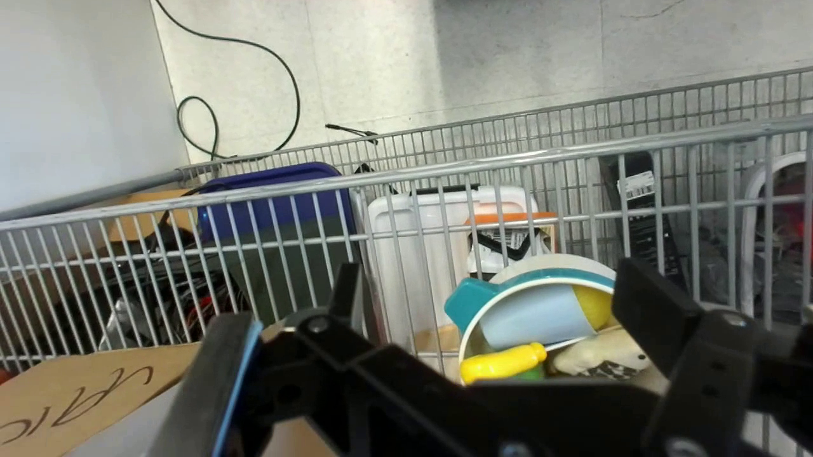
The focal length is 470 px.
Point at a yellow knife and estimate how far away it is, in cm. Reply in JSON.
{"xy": [503, 363], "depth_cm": 29.7}
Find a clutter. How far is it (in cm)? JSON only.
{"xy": [585, 355], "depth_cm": 29.1}
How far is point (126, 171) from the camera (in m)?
1.035
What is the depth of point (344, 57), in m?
1.077
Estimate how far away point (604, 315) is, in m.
0.283
